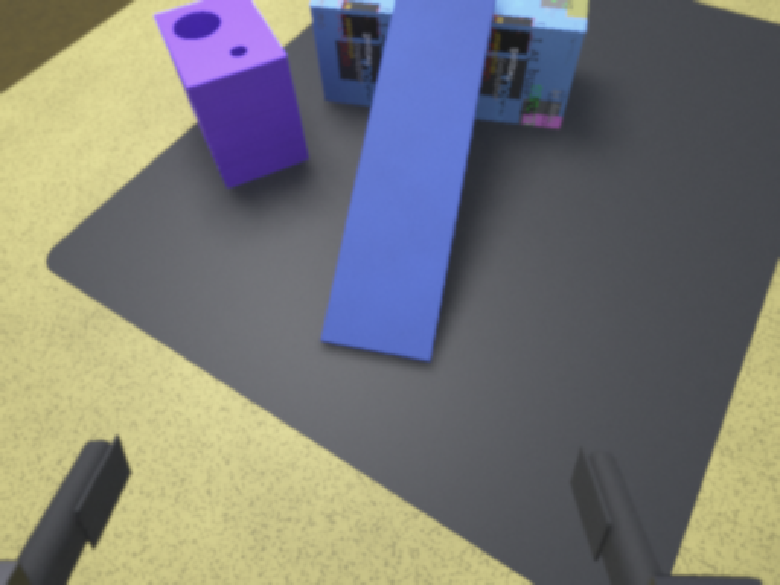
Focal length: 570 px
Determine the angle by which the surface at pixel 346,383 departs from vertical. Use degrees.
90
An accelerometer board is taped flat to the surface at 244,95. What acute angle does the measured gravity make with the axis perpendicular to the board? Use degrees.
90
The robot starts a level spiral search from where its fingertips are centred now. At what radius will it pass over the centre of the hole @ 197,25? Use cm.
24
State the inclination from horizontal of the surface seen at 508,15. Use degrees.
1
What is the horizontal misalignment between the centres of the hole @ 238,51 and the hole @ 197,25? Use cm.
3
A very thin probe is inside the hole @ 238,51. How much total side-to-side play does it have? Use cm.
1
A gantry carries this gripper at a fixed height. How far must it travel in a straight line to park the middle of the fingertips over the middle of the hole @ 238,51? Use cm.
21
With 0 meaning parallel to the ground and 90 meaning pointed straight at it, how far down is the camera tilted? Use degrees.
57
